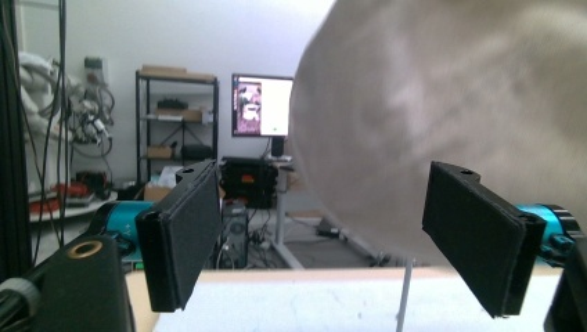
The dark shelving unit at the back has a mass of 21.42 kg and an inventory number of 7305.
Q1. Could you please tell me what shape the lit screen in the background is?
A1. Rectangular

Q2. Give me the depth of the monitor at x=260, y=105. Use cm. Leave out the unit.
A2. 179.4

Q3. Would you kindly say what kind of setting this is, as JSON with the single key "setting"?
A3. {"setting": "indoor lab or workshop"}

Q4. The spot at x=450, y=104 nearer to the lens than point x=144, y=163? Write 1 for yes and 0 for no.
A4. 1

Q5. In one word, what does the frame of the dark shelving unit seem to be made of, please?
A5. Metal

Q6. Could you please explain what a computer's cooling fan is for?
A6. It moves air through the computer to carry heat away from its parts.

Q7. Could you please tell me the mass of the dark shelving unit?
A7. 21.42 kg

